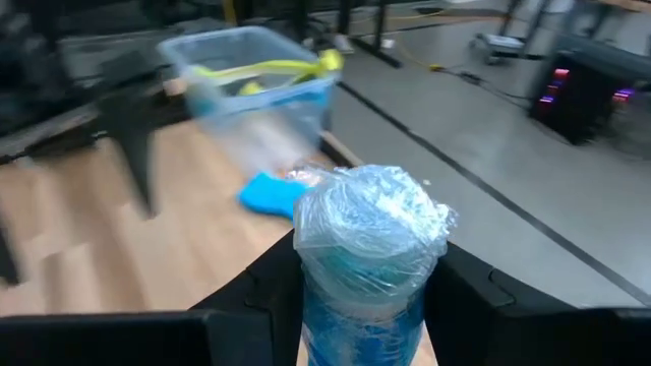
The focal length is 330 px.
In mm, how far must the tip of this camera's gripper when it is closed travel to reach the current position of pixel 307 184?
417

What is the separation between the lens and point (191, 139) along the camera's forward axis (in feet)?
1.920

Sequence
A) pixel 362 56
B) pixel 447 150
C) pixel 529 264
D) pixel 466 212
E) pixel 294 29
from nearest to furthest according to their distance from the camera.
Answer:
1. pixel 529 264
2. pixel 466 212
3. pixel 447 150
4. pixel 294 29
5. pixel 362 56

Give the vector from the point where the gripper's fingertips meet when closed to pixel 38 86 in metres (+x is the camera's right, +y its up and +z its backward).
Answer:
(-0.184, 0.075, -0.082)

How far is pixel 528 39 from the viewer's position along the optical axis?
3.199 m

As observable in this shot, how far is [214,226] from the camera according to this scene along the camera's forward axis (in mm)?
444

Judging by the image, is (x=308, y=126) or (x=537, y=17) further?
(x=537, y=17)

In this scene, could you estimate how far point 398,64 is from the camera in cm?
316.0

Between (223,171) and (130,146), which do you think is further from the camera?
(223,171)

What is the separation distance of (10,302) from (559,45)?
3.095 m

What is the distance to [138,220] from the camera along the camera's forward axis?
0.440m

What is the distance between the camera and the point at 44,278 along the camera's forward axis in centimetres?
36.8

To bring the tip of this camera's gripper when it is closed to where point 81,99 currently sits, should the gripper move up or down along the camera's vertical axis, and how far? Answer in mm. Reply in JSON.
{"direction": "up", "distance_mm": 72}

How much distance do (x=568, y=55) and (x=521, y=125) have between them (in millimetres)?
549

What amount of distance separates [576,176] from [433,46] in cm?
215.0

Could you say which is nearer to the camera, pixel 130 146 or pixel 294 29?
pixel 130 146

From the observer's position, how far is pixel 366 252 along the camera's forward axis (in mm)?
74

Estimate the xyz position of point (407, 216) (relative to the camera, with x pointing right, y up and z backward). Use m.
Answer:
(0.018, -0.008, -0.079)

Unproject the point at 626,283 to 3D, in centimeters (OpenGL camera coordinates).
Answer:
(133.8, -45.4, -148.1)

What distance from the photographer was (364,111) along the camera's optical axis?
246.0 cm

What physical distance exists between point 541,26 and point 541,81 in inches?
42.02

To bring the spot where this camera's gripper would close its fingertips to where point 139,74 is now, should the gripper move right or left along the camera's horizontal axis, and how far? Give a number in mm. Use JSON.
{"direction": "left", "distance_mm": 129}

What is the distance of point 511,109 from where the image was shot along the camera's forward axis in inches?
106.28

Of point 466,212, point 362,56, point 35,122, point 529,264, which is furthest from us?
point 362,56

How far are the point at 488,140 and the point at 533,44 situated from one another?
1.718 m

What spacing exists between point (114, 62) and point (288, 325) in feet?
0.670

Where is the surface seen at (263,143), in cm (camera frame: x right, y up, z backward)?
(-10.3, 6.0, -49.8)
